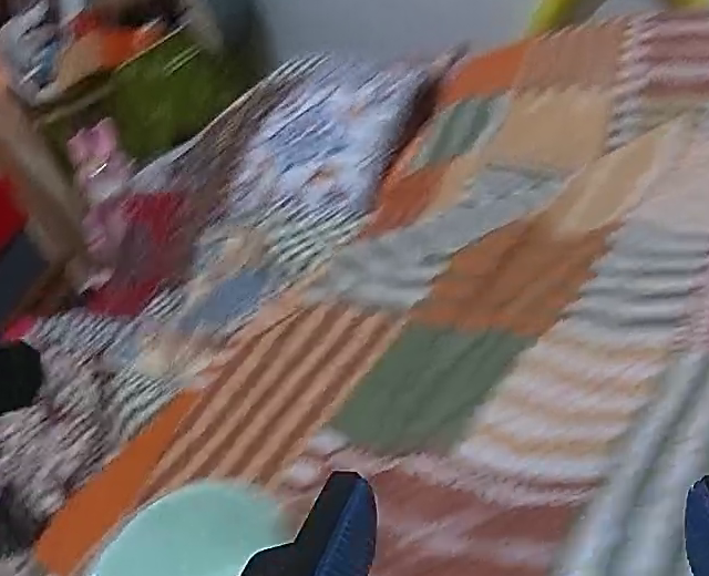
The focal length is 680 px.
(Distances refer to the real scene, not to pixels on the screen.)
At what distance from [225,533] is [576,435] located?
0.183 metres

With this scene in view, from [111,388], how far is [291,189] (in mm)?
302

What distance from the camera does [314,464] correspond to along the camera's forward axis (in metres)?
0.397

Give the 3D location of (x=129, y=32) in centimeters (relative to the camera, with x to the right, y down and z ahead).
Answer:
(-56.9, -60.2, 151.3)

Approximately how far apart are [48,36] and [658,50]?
157.4 centimetres

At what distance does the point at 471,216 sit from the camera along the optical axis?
1.887 feet

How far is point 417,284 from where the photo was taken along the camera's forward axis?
19.39 inches

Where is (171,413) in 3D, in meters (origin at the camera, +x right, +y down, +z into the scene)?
(-0.148, 0.095, 0.522)

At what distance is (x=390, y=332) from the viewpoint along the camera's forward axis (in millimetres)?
464

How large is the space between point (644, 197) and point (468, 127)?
290mm

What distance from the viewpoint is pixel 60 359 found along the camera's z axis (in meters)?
0.822

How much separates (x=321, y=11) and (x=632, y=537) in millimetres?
1634

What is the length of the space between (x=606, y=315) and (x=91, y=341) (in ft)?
2.134

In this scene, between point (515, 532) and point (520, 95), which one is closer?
point (515, 532)

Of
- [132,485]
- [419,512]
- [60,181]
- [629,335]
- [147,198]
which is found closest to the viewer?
[419,512]

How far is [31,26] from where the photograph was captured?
166.0 cm

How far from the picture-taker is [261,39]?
5.830 ft

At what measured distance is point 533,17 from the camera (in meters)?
1.441

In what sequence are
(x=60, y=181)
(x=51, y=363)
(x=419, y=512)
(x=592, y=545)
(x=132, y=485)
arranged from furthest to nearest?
(x=60, y=181) → (x=51, y=363) → (x=132, y=485) → (x=419, y=512) → (x=592, y=545)

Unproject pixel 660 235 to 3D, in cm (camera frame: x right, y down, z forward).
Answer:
(20.6, -3.8, 43.1)

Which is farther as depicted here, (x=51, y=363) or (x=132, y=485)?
(x=51, y=363)

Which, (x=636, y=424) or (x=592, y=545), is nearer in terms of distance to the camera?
(x=592, y=545)

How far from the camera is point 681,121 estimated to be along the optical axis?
55.8 centimetres
